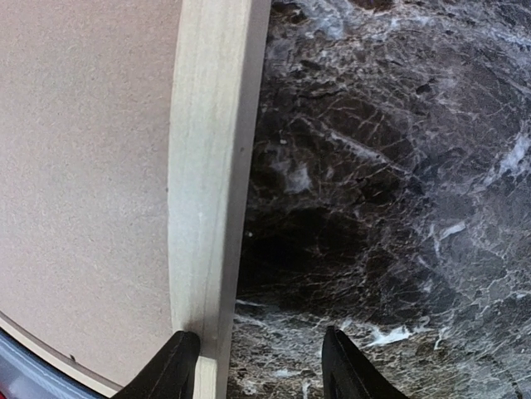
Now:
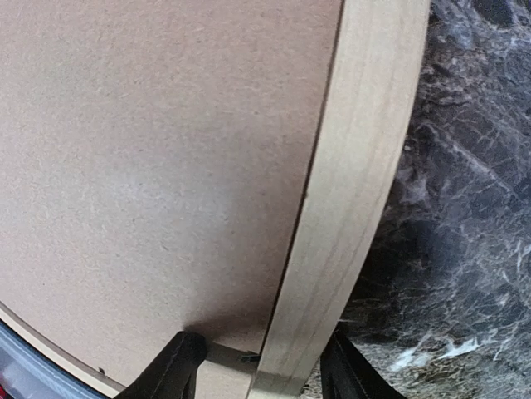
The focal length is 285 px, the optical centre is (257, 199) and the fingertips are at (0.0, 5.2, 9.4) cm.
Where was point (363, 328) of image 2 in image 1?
[279, 313]
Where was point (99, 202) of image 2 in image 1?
[47, 207]
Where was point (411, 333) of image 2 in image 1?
[329, 319]
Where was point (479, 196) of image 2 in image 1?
[371, 181]
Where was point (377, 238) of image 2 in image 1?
[269, 226]
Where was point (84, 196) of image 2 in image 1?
[37, 203]
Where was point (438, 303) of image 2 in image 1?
[349, 289]
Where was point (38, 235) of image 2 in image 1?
[10, 238]
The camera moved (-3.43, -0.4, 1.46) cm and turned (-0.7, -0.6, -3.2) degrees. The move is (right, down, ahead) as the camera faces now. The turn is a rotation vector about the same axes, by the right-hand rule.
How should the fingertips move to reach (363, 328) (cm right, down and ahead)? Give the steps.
Match in image 1: (279, 313)
Lens distortion: too large to triangulate
Depth ≈ 9.9 cm
Right of the camera ≈ 4.2 cm
Down from the camera ≈ 5.1 cm
From the fingertips = (right, down, depth) - fingertips = (4.2, 5.1, 9.9) - (0.0, 5.2, 9.4) = (4.2, -0.1, 0.5) cm
Between the fingers? maybe
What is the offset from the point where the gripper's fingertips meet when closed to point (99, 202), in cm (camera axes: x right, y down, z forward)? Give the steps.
Match in image 1: (47, 207)
Lens distortion: too large to triangulate
Depth ≈ 8.5 cm
Right of the camera ≈ -5.2 cm
Down from the camera ≈ 0.1 cm
From the fingertips = (right, down, depth) - fingertips = (-5.2, 0.1, 8.5) - (0.0, 5.2, 9.4) = (-5.2, -5.1, -0.9) cm
Between the fingers? no
